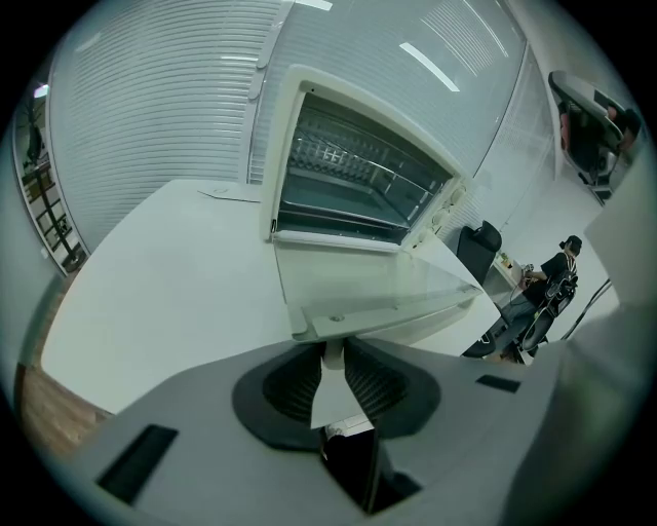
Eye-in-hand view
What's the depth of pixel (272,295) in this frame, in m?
Pixel (272,295) sits about 0.205 meters away.

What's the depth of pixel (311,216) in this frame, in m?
Pixel (311,216) sits about 0.312 meters away.

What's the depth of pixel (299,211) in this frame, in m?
Pixel (299,211) sits about 0.296 meters away.

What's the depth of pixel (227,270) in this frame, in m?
Pixel (227,270) sits about 0.208 meters away.

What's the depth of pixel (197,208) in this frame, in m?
Pixel (197,208) sits about 0.286 meters away.

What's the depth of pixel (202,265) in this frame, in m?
Pixel (202,265) sits about 0.198 meters away.

